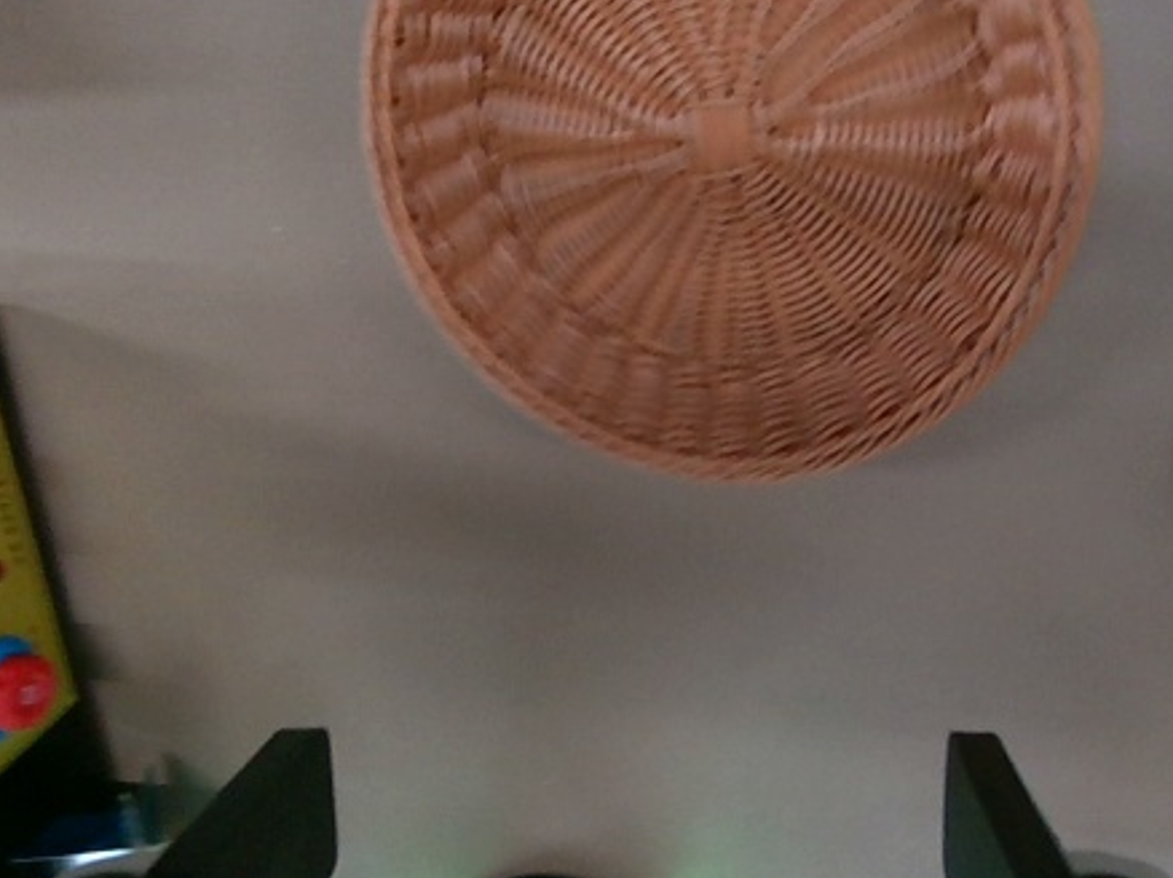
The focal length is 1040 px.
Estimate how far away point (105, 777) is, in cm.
67.1
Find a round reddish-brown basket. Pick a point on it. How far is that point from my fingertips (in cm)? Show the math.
Where the fingertips would meet: at (648, 745), depth ≈ 16.3 cm
Round reddish-brown basket: at (732, 52), depth ≈ 43.3 cm
Forward = object depth − fingertip depth = 43.3 − 16.3 = 27.0 cm
Right of the fingertips ≈ 1.5 cm
Down from the fingertips ≈ -20.3 cm
Distance = √(forward² + right² + down²) = √(27.0² + 1.5² + (-20.3)²) = 33.8 cm
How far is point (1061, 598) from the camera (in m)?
0.531
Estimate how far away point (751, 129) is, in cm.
44.5
